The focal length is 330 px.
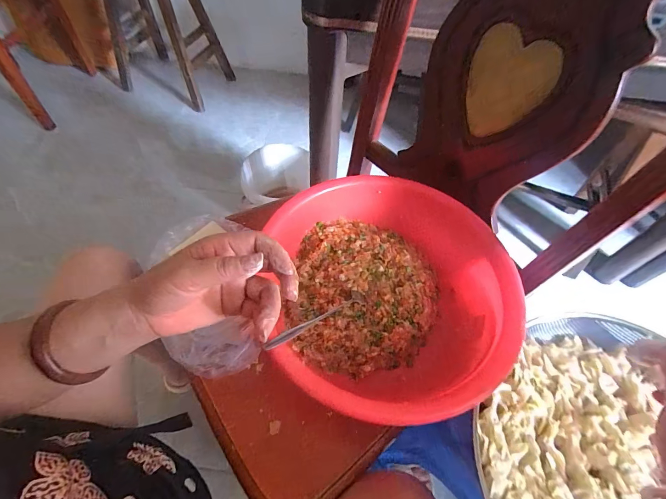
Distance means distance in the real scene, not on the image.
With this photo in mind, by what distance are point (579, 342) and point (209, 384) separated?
46.6 centimetres

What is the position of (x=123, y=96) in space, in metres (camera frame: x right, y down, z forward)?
(-1.042, -0.765, 1.657)

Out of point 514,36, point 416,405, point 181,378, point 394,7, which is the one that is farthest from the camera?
point 181,378

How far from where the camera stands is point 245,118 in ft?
5.050

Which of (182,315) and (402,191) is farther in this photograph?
(402,191)

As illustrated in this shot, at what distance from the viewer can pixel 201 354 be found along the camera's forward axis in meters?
0.416

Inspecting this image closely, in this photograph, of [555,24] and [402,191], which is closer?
[555,24]

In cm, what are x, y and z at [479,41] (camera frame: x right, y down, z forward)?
(17.9, -25.5, 40.6)

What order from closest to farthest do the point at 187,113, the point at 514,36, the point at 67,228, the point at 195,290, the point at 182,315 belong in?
the point at 195,290, the point at 182,315, the point at 514,36, the point at 67,228, the point at 187,113

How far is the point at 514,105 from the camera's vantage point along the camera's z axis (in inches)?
15.86

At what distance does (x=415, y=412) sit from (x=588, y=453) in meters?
0.205

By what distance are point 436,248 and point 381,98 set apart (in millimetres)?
263

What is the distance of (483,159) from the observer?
1.488 ft

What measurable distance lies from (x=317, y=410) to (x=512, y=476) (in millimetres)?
215

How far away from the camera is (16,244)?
3.700 ft

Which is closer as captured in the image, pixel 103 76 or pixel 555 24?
pixel 555 24

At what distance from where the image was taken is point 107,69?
1.732 meters

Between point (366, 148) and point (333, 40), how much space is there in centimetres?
18.4

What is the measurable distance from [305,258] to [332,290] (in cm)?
6.2

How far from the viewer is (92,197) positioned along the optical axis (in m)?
1.271

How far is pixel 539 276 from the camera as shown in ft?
1.368

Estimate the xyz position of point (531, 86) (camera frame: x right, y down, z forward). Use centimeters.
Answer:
(22.8, -18.7, 38.1)

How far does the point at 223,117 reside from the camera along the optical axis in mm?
1546
